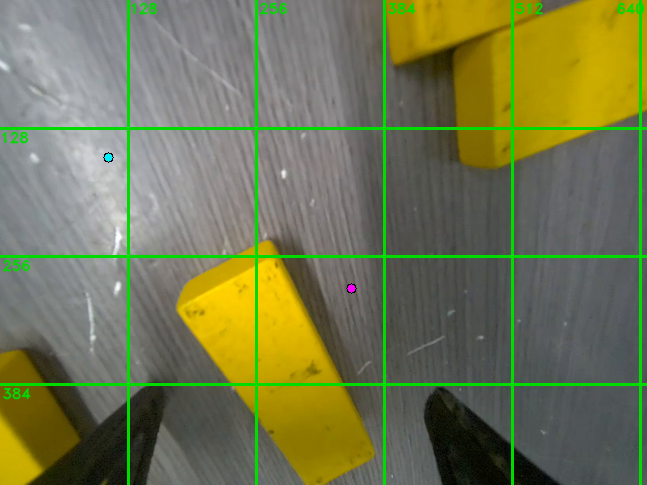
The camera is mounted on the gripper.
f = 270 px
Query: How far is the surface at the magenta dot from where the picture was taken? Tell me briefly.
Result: Approximately 9.1 centimetres.
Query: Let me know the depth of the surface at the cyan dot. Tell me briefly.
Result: The camera is 6.3 centimetres from the surface at the cyan dot.
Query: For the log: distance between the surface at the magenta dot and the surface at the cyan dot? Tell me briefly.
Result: About 7.6 centimetres apart.
